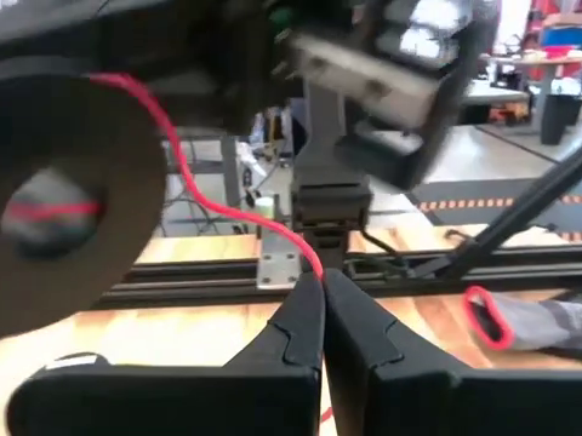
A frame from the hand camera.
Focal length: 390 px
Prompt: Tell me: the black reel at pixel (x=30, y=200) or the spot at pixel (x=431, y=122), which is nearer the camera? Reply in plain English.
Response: That's the black reel at pixel (x=30, y=200).

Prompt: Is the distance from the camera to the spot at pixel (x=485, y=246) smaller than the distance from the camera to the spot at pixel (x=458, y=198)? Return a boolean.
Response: True

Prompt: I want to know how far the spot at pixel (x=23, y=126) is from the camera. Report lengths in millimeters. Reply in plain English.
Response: Roughly 79 mm.

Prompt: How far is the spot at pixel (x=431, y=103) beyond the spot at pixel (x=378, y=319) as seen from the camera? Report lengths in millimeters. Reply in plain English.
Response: The spot at pixel (x=431, y=103) sits 32 mm further back.

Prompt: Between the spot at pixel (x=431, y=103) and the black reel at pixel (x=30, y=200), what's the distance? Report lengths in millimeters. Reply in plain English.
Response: About 101 mm.

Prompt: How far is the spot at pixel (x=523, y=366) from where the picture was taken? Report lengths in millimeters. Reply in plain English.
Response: It's roughly 354 mm from the lens.

